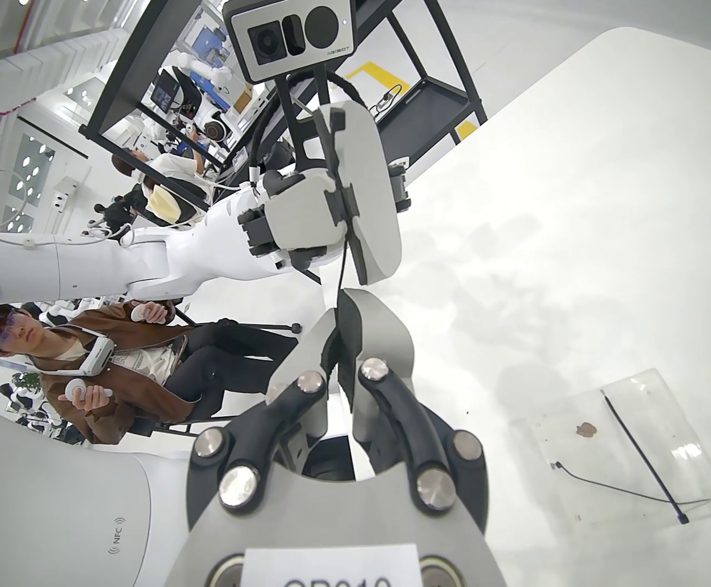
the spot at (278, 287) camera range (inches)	63.3
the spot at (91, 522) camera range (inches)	10.3
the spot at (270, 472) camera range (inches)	2.4
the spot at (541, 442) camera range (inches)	8.7
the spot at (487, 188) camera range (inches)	14.1
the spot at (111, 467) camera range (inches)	12.9
